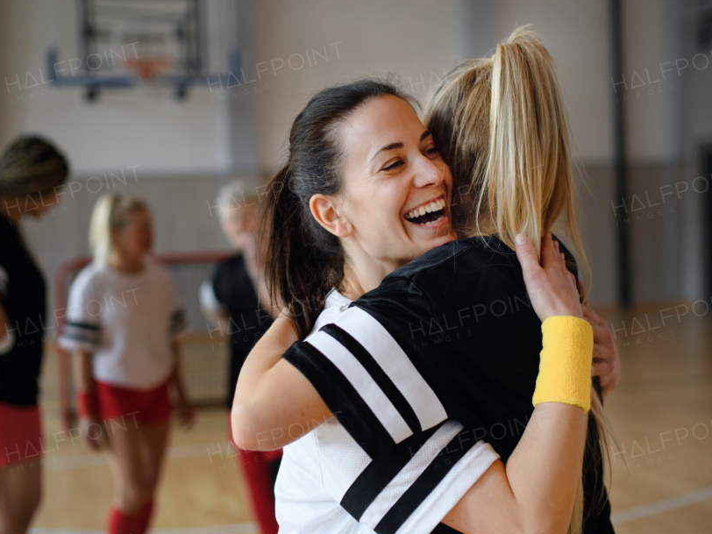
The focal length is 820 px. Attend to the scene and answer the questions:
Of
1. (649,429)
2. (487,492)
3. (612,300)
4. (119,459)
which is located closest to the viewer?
(487,492)

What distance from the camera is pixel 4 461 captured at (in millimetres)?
2667

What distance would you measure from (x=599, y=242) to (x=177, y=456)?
786 cm

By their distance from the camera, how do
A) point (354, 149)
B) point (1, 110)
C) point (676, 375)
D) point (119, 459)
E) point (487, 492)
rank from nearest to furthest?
1. point (487, 492)
2. point (354, 149)
3. point (119, 459)
4. point (676, 375)
5. point (1, 110)

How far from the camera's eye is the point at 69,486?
4.91m

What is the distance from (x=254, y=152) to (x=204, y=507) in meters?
6.60

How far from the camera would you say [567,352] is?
973mm

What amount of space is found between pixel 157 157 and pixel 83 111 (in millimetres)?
977

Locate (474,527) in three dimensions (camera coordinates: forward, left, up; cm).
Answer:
(95, -14, -31)

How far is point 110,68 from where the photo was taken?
10.0 metres

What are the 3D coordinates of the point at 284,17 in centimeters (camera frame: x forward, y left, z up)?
(1039, 89, 314)

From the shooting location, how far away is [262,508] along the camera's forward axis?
10.3 feet

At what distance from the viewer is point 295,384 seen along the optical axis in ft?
3.05

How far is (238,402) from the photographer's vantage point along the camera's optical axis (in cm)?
98

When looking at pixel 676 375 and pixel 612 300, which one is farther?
pixel 612 300

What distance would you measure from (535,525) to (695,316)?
10898 millimetres

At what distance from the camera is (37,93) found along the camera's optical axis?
9754mm

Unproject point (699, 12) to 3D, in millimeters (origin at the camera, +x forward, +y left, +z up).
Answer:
(11390, -4893, 3626)

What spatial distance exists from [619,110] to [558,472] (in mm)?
11555

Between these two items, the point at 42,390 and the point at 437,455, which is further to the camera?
the point at 42,390

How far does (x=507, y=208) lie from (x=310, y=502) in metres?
0.45

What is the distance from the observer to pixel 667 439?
5020 millimetres
